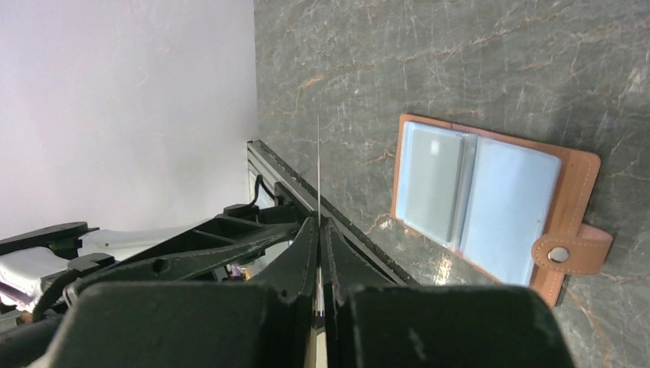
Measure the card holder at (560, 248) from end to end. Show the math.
Real size: about 16.6 cm
Opposite edges: (393, 190), (611, 237)
Apparent size = sqrt((611 - 393)^2 + (237 - 190)^2) = 223 px
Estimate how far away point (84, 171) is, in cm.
66.1
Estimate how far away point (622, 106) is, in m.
0.165
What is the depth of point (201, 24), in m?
0.655
